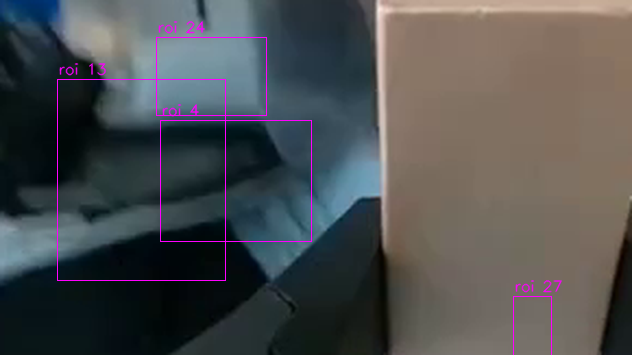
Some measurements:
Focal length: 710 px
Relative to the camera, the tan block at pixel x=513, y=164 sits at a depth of 8 cm.
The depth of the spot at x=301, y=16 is 36 cm.
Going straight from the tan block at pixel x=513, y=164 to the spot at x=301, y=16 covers 29 cm.
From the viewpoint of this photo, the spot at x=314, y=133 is 32 cm away.
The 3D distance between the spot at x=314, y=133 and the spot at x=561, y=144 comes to 24 cm.
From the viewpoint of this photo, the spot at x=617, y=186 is 8 cm away.
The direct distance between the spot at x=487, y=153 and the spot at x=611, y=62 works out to 2 cm.
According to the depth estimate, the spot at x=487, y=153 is 8 cm from the camera.
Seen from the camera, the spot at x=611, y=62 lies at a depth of 7 cm.
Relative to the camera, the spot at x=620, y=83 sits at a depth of 7 cm.
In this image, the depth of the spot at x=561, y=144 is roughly 8 cm.
